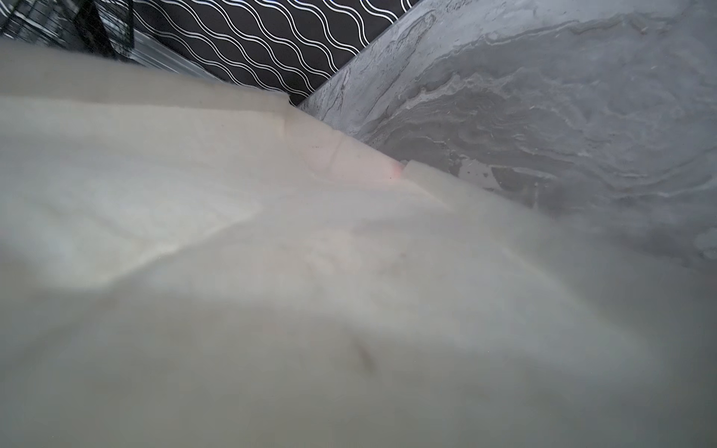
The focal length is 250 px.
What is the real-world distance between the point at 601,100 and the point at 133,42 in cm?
66.4

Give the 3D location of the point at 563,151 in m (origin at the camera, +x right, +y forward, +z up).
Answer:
(0.128, 0.149, 0.038)

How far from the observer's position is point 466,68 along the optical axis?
22.3cm

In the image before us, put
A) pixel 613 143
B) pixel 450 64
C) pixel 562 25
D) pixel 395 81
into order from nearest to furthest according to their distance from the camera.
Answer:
pixel 613 143, pixel 562 25, pixel 450 64, pixel 395 81

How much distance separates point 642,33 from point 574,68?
0.092 ft

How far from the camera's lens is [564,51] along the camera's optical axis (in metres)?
0.164

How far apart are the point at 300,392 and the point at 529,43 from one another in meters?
0.251

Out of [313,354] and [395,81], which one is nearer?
[313,354]

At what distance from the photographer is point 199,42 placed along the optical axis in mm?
457

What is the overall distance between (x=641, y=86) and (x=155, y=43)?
0.683 metres

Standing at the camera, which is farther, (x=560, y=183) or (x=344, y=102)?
(x=344, y=102)

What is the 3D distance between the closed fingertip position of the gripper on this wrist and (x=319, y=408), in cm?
2.8

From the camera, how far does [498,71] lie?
0.197 metres

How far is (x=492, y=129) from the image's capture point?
0.614 ft

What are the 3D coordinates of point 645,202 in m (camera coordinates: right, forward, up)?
(0.140, 0.118, 0.008)

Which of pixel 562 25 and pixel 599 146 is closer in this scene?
pixel 599 146

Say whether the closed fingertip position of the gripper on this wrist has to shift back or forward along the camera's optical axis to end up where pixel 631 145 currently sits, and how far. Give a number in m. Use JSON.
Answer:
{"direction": "forward", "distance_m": 0.032}

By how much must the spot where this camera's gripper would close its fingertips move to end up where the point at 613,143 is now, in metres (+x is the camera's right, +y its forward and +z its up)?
(0.139, 0.037, 0.089)

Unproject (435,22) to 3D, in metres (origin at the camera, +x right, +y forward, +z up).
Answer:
(0.095, 0.274, 0.202)

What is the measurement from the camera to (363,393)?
8.8cm

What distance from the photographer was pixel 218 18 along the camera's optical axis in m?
0.409

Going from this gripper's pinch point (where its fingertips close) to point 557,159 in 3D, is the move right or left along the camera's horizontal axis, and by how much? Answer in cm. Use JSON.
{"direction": "right", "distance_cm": 12.4}

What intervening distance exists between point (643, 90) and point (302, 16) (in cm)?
40.8

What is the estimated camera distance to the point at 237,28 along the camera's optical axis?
41.8cm

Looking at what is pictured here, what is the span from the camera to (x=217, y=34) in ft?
1.432

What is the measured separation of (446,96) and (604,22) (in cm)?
10.4

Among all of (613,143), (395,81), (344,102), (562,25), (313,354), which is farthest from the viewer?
(344,102)
